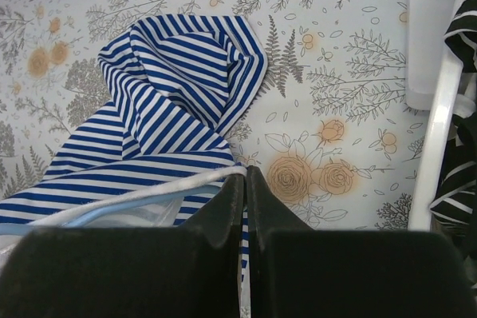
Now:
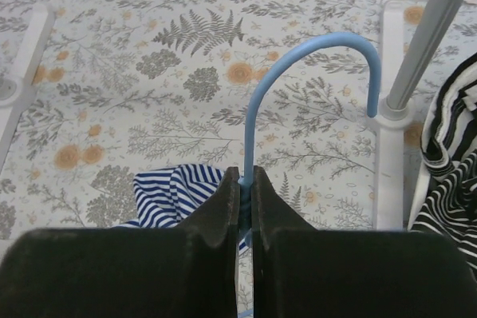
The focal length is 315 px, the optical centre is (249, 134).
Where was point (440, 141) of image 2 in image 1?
out of view
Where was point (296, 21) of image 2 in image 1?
out of view
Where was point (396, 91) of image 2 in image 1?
out of view
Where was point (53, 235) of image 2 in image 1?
on the gripper
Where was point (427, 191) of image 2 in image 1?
out of view
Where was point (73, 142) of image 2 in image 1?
[39, 45]
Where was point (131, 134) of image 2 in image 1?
[89, 18]
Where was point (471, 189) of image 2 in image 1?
out of view
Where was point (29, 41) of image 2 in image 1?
out of view
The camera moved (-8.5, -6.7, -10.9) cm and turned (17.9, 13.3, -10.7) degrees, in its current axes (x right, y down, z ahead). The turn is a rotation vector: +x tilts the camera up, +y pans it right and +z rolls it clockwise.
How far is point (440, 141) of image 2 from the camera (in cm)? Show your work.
Match in image 1: out of view, so can't triangulate
Estimated depth: about 30.0 cm
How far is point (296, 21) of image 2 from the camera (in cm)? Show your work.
Match in image 1: out of view, so can't triangulate
Estimated depth: about 50.9 cm
